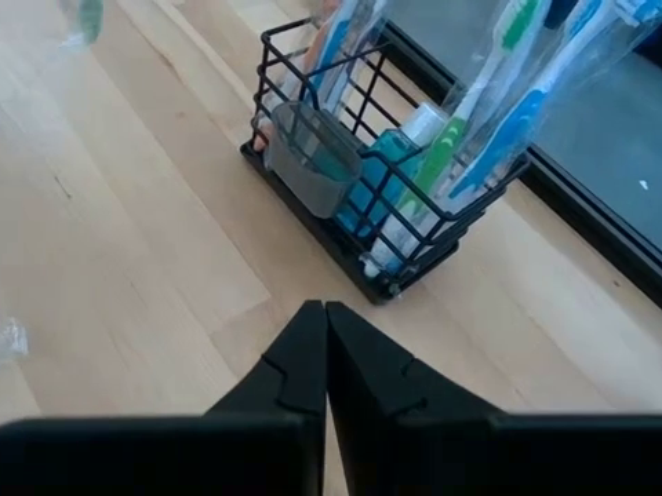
Which is further off, the point at column 464, row 203 or the point at column 173, row 98?
A: the point at column 464, row 203
B: the point at column 173, row 98
Answer: B
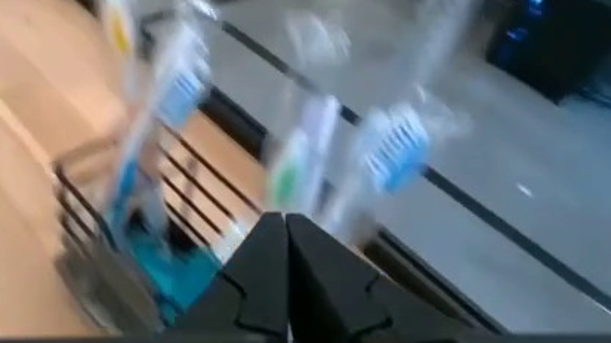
Which is further off, the point at column 443, row 176 or the point at column 471, row 24?
A: the point at column 443, row 176
B: the point at column 471, row 24
Answer: B
